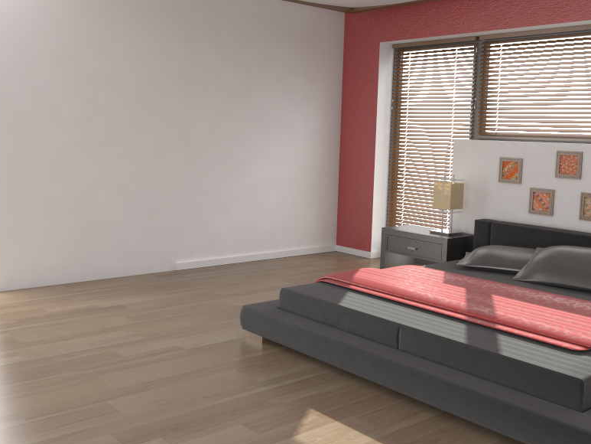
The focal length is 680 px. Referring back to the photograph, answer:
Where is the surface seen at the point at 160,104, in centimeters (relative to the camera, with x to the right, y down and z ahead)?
(-111, -97, 559)

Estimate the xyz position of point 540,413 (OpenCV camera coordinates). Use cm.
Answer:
(93, 72, 257)

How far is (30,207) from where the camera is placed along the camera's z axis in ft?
16.5

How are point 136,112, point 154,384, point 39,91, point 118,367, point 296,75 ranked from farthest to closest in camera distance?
point 296,75 > point 136,112 > point 39,91 > point 118,367 > point 154,384

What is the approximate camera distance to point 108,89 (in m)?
5.28

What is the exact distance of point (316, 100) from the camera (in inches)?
263

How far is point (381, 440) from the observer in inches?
108

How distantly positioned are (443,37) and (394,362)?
3.78 meters

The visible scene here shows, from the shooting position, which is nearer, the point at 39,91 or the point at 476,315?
the point at 476,315

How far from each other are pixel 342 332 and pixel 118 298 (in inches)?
78.9

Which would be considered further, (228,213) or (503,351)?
(228,213)

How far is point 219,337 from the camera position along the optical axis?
13.2ft

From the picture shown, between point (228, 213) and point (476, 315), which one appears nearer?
point (476, 315)

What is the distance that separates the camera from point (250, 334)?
400 cm

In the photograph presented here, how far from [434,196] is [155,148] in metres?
2.34

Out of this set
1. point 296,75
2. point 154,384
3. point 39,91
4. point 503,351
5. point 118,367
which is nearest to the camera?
point 503,351

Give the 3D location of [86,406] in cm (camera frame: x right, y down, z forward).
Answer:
(-91, 80, 299)

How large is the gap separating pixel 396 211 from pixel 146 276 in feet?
8.30

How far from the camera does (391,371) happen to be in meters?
3.13

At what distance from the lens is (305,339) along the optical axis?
3.58 meters

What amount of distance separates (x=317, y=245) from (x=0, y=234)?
3.09 metres

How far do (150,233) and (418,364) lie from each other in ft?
10.5

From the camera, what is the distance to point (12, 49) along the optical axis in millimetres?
4789
